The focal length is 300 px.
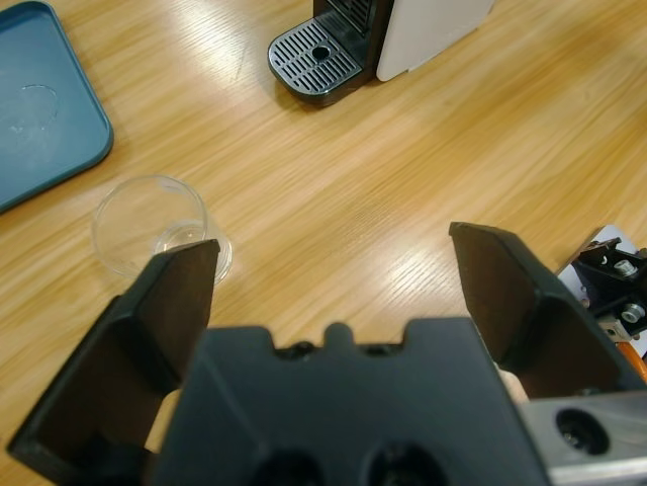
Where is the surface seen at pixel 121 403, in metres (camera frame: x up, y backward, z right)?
(-0.035, -0.073, -0.051)

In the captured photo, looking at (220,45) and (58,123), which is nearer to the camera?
(58,123)

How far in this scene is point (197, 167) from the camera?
0.973 ft

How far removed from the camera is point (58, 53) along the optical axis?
307mm

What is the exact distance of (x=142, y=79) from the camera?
1.027ft

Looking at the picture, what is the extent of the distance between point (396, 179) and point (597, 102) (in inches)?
11.34

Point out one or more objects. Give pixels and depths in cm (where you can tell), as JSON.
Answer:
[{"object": "flat teal plastic tray", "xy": [40, 101], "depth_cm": 29.3}, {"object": "clear glass cup", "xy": [157, 225]}]

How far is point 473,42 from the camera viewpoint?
36.5 centimetres

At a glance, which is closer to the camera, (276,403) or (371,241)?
(276,403)

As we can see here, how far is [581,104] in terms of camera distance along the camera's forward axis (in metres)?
0.358

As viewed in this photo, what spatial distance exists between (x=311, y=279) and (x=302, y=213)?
0.221 ft

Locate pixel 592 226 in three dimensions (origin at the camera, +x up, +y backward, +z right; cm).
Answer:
(3.9, -32.0, 28.3)

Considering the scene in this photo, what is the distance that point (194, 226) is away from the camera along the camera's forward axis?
0.928 ft

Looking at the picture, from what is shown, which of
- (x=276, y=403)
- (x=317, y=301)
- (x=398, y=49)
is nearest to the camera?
(x=276, y=403)

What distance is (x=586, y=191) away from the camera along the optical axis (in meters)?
0.329

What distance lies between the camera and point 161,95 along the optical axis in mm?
311

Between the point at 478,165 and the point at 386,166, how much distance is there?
102mm

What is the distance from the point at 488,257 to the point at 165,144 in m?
0.319
